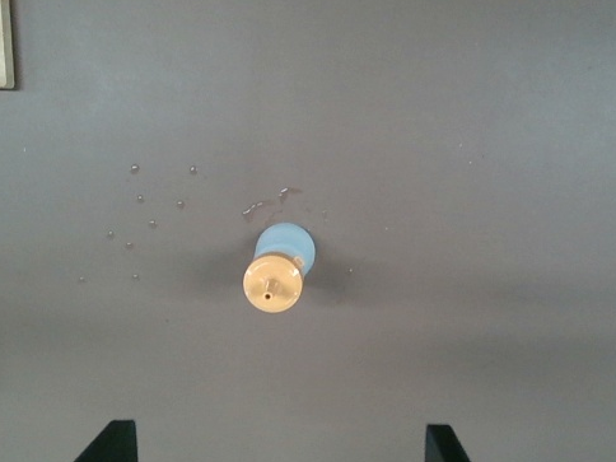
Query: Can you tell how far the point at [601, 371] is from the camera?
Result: 61.1cm
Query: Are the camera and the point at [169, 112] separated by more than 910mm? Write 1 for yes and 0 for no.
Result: 0
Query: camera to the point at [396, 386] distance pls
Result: 62.3cm
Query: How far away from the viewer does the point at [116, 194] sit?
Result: 59.7cm
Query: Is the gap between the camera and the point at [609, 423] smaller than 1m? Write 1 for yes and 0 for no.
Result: 1
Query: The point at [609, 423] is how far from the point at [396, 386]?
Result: 28.6cm
